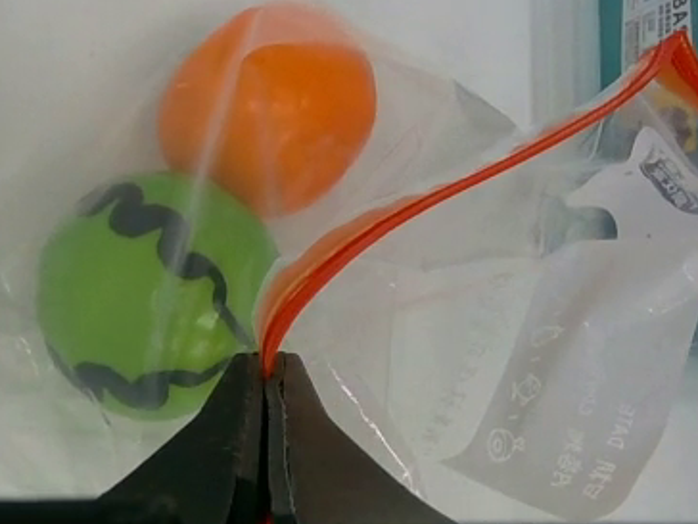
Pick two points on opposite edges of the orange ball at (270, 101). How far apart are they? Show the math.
Real size: about 7.7 cm
Endpoints: (187, 58), (362, 149)
Size in pixels = sqrt((362 - 187)^2 + (149 - 58)^2) = 197 px
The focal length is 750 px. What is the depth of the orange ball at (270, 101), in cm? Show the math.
Depth = focal length * real size / size in pixels = 750 * 7.7 / 197 = 29.3 cm
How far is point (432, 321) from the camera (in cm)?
34.9
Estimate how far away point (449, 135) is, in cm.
37.9
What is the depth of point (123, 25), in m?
0.306
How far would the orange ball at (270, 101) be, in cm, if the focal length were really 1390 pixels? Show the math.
Depth = focal length * real size / size in pixels = 1390 * 7.7 / 197 = 54.3 cm
